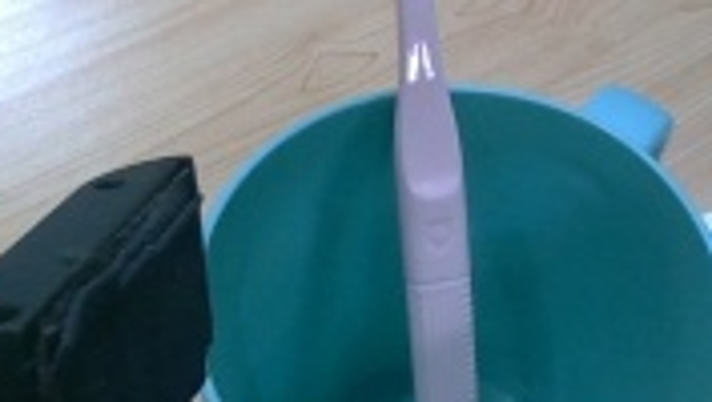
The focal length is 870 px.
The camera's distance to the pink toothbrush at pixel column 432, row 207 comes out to 15 cm.
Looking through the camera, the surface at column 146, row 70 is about 30 cm away.
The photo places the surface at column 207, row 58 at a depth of 30 cm.
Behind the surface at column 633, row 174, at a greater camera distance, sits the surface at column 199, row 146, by 13 cm.
